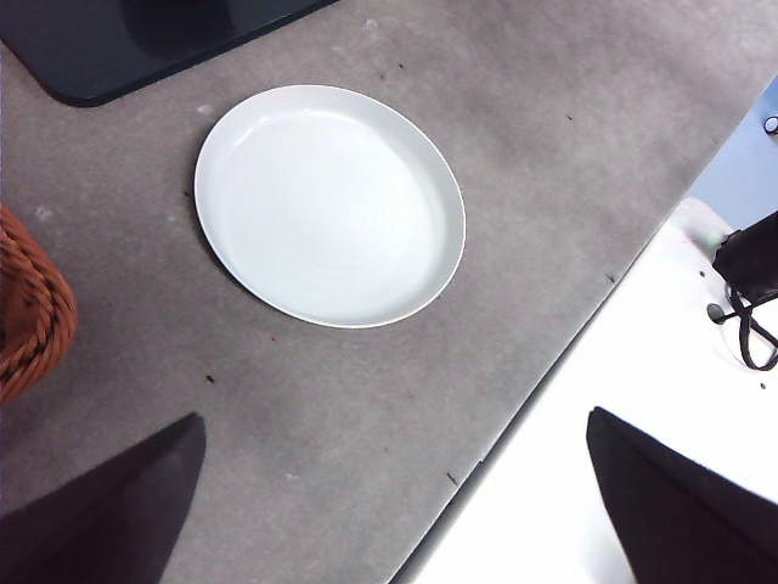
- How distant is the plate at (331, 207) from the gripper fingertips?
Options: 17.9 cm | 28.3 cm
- 28.3 cm
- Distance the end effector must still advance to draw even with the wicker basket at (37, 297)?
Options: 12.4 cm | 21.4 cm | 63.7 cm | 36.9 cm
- 12.4 cm
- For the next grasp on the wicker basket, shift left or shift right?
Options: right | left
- left
